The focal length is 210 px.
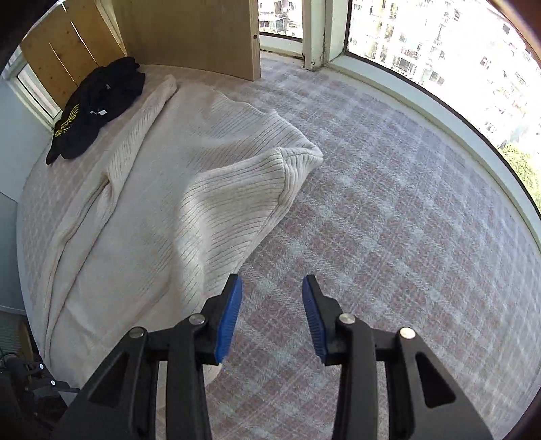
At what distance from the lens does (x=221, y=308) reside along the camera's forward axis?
9.3 centimetres

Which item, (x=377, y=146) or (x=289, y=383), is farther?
(x=377, y=146)

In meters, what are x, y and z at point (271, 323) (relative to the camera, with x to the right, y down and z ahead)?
(0.001, 0.083, 0.164)

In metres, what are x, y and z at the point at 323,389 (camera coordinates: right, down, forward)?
(0.050, 0.151, 0.144)

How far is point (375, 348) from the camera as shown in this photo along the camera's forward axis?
0.067 meters

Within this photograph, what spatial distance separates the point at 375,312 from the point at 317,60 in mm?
376

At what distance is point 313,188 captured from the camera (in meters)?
0.207

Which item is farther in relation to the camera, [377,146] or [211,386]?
[377,146]

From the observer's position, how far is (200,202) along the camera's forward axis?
0.576ft

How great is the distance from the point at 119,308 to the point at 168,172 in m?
0.165

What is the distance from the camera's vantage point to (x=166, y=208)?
7.89 inches

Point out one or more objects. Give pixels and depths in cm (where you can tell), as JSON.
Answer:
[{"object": "pink plaid blanket", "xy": [389, 203], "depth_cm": 20.2}, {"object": "black garment", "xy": [98, 105]}]

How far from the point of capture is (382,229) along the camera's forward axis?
19.3cm

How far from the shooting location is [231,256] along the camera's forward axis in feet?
0.575

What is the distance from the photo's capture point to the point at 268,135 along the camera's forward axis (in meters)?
0.210

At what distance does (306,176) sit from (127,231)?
21.0 cm

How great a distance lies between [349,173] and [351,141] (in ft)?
0.169
